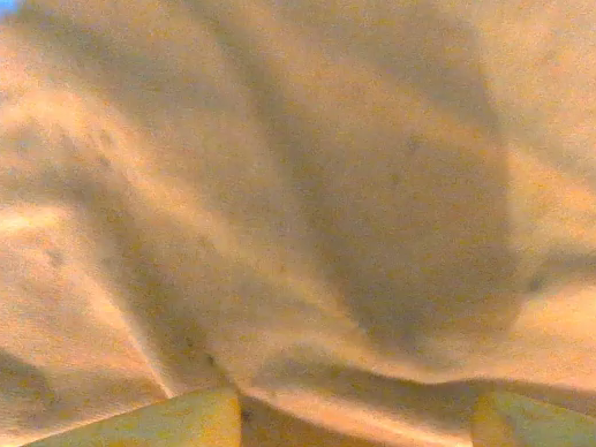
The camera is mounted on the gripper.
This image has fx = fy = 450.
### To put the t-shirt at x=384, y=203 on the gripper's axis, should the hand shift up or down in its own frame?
up

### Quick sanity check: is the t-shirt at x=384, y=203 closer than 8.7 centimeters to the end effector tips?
yes

